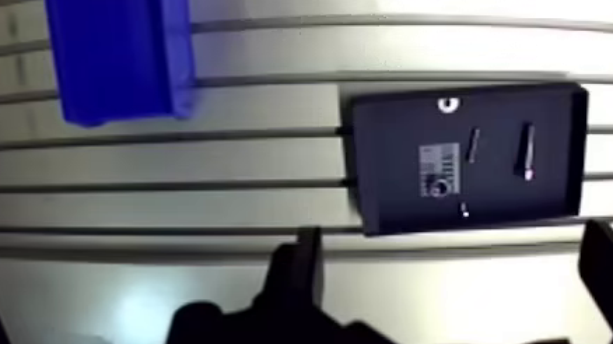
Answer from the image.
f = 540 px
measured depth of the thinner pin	47.8 centimeters
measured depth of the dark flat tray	49.6 centimeters
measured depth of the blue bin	43.0 centimeters
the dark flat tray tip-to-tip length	22.3 centimeters
